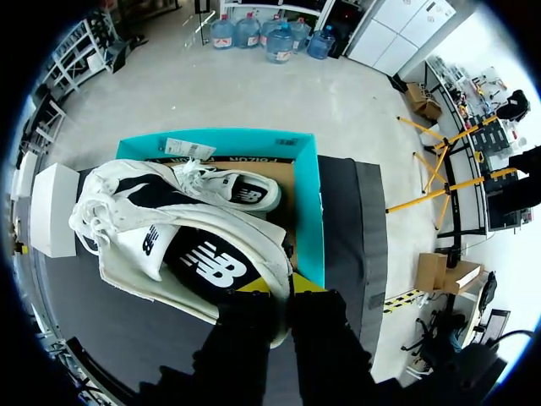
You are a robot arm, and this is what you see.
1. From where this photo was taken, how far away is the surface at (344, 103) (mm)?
About 1504 millimeters.
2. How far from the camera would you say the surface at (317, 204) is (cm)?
About 29.7 centimeters.
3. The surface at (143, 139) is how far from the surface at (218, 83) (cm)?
About 152.0 centimeters.
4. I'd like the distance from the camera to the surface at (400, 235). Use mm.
About 1404 millimeters.
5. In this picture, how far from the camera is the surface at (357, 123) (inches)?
About 58.8 inches.
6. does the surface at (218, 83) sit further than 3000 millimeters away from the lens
No.
